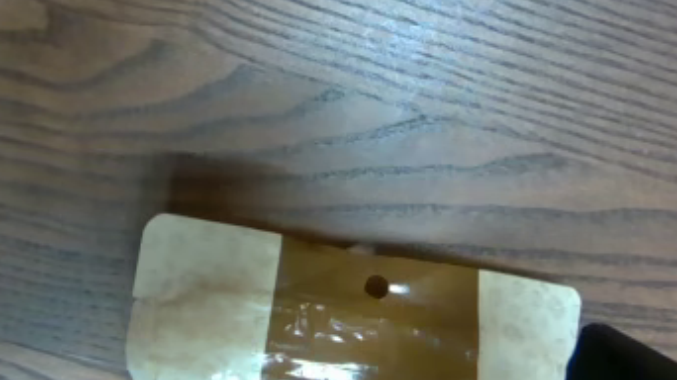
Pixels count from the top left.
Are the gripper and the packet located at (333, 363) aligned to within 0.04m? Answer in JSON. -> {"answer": false}
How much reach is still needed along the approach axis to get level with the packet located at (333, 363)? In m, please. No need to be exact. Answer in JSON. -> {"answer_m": 0.07}
